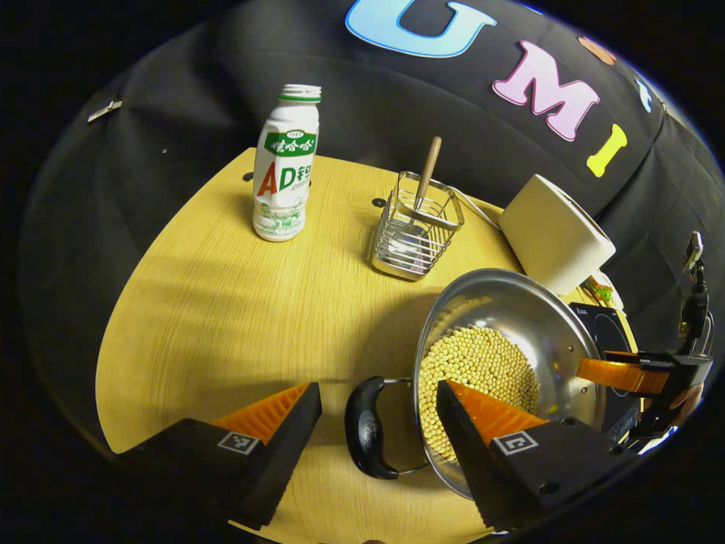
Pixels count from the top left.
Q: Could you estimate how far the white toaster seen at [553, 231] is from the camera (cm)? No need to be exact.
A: 32 cm, roughly.
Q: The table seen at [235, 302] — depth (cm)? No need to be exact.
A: It's 21 cm away.
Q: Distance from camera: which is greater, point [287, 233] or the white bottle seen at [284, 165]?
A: Point [287, 233] is further away.
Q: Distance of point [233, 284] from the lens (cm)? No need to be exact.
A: Around 22 cm.
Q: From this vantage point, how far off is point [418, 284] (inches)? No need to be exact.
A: 12 in.
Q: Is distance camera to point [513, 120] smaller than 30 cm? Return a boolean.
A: False
